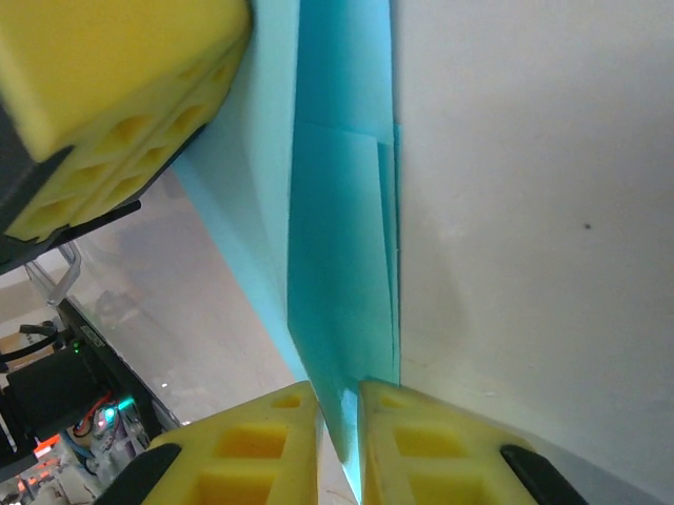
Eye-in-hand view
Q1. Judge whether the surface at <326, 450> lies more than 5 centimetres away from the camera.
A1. yes

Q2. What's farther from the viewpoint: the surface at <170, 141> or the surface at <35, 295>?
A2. surface at <35, 295>

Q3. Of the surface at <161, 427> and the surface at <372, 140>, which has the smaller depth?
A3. surface at <372, 140>

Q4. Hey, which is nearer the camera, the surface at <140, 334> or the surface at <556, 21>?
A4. surface at <556, 21>

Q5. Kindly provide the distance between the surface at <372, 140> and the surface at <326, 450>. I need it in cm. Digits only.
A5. 9.7

